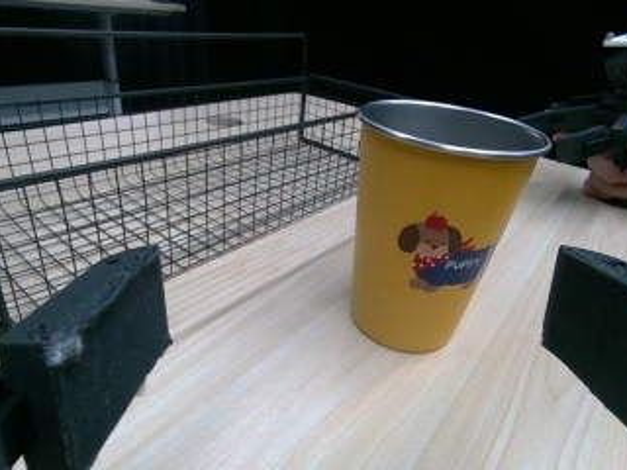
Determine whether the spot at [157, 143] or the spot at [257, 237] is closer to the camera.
the spot at [257, 237]
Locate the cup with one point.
[435, 226]
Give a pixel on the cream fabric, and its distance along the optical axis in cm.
No cream fabric in view, so I can't say.
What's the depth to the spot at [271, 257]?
28.8 cm
